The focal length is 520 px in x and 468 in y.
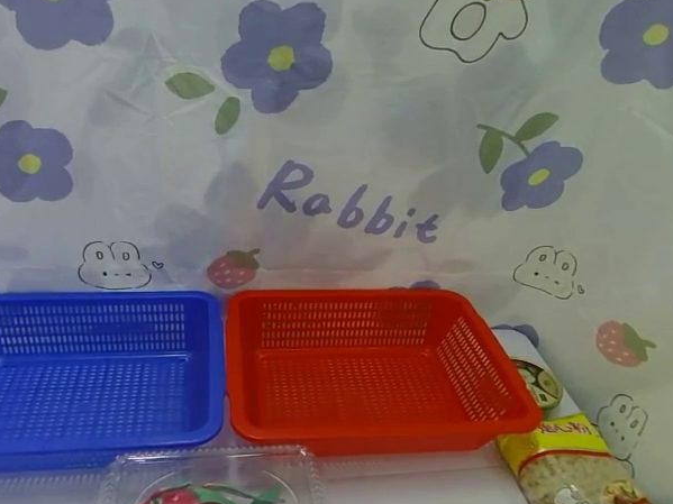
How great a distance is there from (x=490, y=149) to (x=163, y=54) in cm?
39.5

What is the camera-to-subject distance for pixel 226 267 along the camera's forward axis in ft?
2.264

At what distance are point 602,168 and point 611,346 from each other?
0.253 metres

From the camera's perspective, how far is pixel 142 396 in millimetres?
654

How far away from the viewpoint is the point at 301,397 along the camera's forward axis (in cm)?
70.6

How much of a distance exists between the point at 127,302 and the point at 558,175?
23.64 inches

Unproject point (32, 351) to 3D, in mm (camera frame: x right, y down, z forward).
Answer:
(-427, 156, 684)

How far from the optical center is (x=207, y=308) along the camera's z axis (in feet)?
2.224

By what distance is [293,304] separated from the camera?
29.30 inches

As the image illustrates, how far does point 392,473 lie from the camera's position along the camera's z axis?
0.605 meters

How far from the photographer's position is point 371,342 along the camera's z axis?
79.0 centimetres

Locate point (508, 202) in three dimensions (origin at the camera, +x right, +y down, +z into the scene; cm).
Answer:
(22.5, -7.3, 72.7)

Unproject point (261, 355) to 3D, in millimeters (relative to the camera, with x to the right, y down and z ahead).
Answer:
(-110, 169, 745)

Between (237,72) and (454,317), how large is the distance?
48.0cm

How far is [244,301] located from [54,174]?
11.60 inches

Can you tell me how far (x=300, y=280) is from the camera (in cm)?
73.2

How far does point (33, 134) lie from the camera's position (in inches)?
21.32

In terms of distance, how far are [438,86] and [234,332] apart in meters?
0.400
